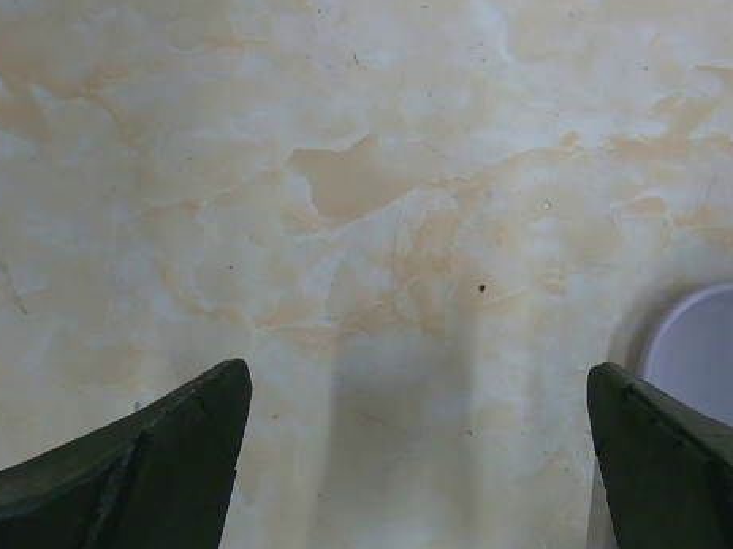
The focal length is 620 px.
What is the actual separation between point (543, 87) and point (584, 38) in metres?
0.025

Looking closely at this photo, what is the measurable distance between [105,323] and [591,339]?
0.523ft

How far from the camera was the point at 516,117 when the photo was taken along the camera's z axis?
0.709ft

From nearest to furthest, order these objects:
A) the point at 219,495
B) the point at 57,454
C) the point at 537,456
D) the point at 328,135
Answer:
1. the point at 57,454
2. the point at 219,495
3. the point at 537,456
4. the point at 328,135

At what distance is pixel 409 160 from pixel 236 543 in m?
0.136

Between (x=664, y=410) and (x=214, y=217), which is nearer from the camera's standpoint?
(x=664, y=410)

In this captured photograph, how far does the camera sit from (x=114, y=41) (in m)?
0.222

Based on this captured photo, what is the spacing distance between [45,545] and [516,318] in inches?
6.25

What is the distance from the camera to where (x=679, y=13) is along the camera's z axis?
22.3 cm

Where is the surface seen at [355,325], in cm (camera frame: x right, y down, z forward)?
(-0.3, 1.7, 20.4)

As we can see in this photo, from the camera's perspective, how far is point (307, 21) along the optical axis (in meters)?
0.223

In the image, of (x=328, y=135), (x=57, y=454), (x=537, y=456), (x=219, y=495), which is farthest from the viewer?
(x=328, y=135)

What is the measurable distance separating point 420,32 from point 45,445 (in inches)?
7.30

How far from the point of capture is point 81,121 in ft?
0.712

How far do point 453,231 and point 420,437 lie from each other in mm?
69

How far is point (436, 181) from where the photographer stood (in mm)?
212

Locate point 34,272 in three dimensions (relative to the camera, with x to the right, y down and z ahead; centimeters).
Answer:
(-10.7, 0.0, 20.8)

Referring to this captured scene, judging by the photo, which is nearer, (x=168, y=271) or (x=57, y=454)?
(x=57, y=454)

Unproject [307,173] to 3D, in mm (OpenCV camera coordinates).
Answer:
(-19, -34, 213)

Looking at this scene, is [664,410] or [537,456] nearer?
[664,410]

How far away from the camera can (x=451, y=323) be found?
0.203 meters

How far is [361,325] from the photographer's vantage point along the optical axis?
0.204 metres

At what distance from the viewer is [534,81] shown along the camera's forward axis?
0.219 m
